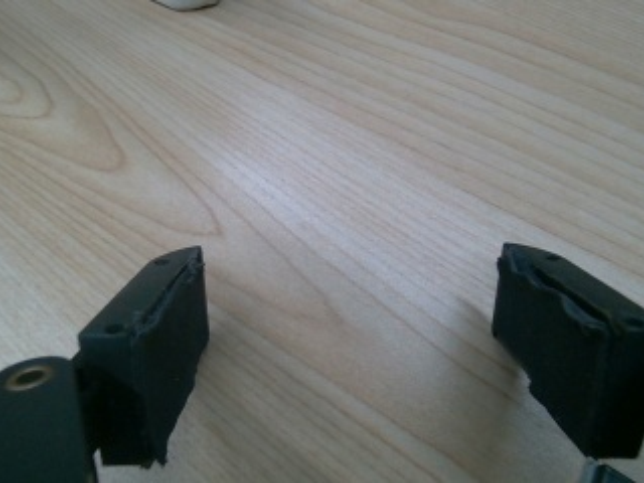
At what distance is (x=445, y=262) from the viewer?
0.12 m

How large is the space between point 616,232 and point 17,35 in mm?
212

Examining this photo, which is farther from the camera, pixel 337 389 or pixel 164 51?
pixel 164 51

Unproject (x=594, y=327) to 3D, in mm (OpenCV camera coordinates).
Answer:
(39, 12, 63)

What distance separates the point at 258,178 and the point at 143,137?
0.131 ft

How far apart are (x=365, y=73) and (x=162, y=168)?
76 millimetres

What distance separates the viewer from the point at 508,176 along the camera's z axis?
13.1cm

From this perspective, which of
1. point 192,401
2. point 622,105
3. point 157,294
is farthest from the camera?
point 622,105

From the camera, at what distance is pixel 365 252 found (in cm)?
11.7

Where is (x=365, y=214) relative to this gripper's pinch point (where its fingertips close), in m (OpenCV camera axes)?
(0.005, -0.014, 0.011)

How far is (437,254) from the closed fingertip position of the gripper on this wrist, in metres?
0.02

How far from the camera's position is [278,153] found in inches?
5.24

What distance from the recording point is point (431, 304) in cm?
11.0

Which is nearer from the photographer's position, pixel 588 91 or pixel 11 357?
pixel 11 357

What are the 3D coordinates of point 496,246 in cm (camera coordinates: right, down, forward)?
(4.7, 0.1, 11.9)

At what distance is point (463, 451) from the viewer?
0.309ft

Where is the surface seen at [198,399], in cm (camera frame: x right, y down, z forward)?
(-2.8, 3.6, 9.8)

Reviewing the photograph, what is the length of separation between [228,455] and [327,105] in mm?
106

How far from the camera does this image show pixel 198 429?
9.5 cm

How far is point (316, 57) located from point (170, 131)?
59 millimetres

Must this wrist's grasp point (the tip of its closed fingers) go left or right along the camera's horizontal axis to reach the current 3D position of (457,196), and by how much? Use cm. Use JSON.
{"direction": "right", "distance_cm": 3.2}

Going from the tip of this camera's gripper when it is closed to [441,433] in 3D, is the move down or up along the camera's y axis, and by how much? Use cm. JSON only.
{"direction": "down", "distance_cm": 3.6}

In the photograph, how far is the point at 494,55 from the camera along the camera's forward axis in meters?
0.16

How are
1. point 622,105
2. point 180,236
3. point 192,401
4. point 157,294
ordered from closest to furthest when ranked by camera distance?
point 157,294, point 192,401, point 180,236, point 622,105

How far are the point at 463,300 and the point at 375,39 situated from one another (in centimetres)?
10.4

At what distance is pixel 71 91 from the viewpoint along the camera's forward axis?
14.5cm

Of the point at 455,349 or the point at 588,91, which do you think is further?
the point at 588,91
